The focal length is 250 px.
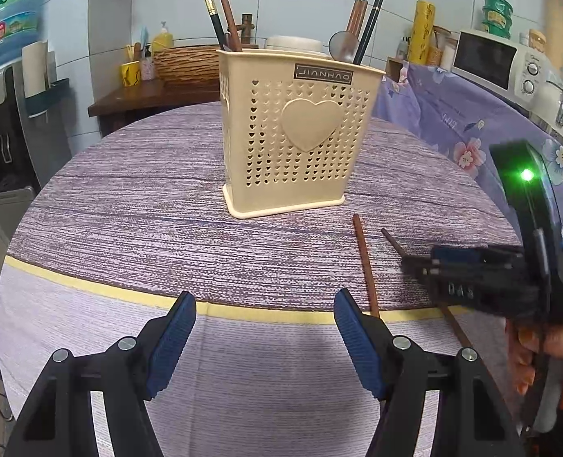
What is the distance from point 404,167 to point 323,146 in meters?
0.240

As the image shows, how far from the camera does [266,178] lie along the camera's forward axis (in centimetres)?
22.6

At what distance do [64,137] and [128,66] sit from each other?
0.383 m

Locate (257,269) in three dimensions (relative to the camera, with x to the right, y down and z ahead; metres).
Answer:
(-0.019, 0.034, 0.203)

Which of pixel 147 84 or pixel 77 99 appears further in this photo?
pixel 147 84

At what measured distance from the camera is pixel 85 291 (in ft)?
0.515

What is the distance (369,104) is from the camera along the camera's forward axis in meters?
0.199

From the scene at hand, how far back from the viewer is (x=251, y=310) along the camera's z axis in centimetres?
17.5

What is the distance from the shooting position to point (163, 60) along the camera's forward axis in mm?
603

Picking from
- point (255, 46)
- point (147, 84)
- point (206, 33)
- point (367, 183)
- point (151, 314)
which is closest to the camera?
point (151, 314)

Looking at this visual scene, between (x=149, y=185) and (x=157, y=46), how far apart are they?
37.64 inches

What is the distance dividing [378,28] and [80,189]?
1.393m

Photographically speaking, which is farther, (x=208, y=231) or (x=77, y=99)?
(x=77, y=99)

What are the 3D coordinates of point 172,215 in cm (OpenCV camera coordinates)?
(-10.9, -1.3, 23.7)

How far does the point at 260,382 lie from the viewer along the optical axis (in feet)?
0.447

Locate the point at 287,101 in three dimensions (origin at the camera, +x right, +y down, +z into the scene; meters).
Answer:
(0.005, -0.097, 0.176)

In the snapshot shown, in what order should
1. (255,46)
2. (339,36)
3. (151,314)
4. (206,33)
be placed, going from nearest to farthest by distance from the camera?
(151,314), (339,36), (255,46), (206,33)

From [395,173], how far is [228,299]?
1.030ft

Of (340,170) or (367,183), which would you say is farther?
(367,183)

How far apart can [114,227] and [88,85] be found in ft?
2.545

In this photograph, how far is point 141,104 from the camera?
62.1cm

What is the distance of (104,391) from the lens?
45 mm

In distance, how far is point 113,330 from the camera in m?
0.141
